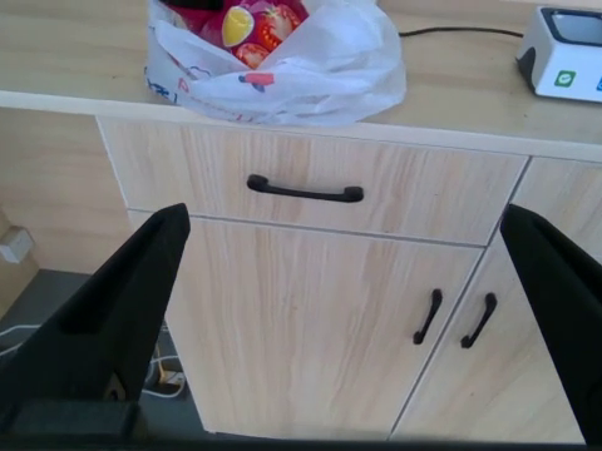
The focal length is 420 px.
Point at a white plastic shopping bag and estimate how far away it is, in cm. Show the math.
Pixel: (327, 80)
Endpoints: (148, 63), (403, 63)
Size in the image = 403 − 148 = 255 px
Actual size ≈ 23.9 cm
Depth = focal length × actual size / size in the image = 420 × 23.9 / 255 = 39.4 cm
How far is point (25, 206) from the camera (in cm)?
123.1
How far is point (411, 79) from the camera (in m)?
0.483
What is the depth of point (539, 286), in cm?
11.3
